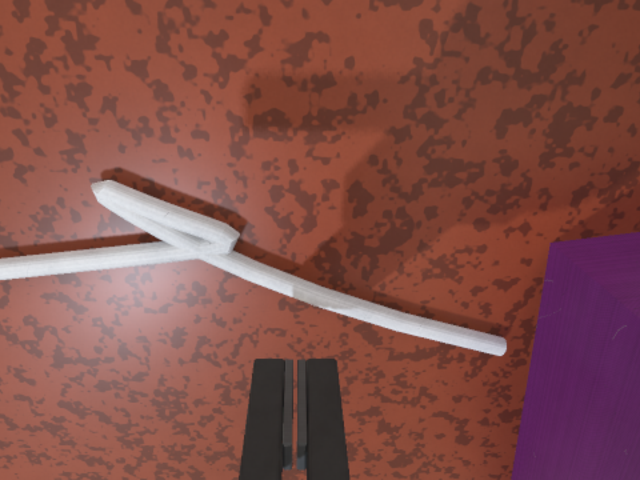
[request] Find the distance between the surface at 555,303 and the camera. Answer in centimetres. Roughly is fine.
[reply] 13 centimetres.
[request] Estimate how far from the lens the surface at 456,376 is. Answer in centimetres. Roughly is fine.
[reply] 15 centimetres.
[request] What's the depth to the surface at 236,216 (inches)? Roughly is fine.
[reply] 5 inches.
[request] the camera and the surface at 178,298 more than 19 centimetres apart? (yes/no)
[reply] No.
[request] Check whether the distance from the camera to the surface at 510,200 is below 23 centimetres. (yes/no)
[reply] Yes.
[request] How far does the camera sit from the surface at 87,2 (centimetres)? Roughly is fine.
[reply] 9 centimetres.
